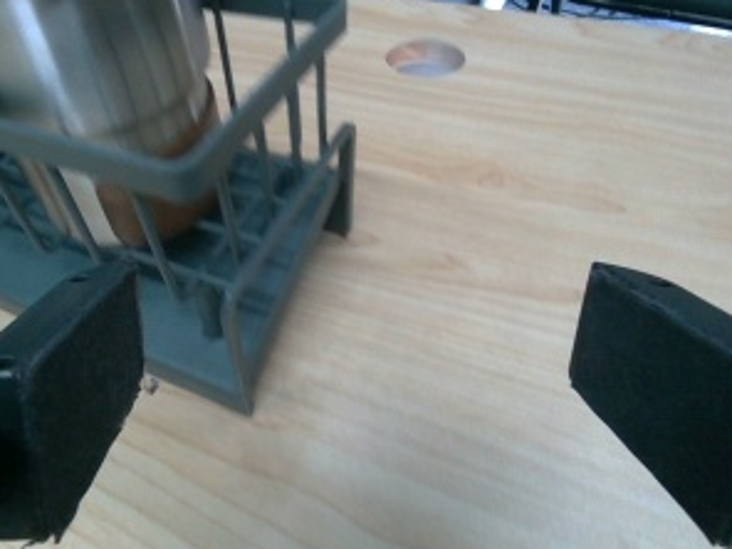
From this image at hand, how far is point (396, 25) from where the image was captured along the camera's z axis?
37.6cm

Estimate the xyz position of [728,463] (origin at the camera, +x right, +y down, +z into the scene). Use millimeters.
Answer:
(43, 22, 69)

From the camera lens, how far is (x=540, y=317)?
21.2 centimetres

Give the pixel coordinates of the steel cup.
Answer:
[87, 72]

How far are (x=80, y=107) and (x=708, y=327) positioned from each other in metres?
0.137

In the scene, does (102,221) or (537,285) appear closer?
(102,221)

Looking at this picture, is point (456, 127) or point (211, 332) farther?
point (456, 127)

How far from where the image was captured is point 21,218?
179 millimetres

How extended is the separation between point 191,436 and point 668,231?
8.32 inches

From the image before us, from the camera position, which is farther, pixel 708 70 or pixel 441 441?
pixel 708 70

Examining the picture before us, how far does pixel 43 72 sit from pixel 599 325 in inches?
5.12

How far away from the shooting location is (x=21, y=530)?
60mm

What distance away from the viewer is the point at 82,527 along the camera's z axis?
0.154m

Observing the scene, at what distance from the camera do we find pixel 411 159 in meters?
0.274

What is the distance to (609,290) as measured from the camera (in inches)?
3.37

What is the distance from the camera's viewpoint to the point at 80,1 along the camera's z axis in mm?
111

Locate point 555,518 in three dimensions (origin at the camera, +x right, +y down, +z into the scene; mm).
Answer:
(54, 71, 164)

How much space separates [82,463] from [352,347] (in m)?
0.136
